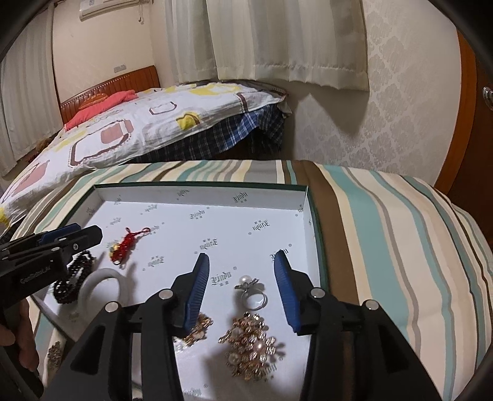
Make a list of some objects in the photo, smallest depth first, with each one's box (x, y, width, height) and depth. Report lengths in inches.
gold pearl brooch: [219, 312, 57, 69]; 4.3 in
silver pearl ring: [234, 275, 34, 36]; 5.8 in
white bangle bracelet: [78, 268, 50, 54]; 6.1 in
red string bracelet: [109, 227, 42, 38]; 7.0 in
bed: [0, 66, 289, 170]; 23.9 in

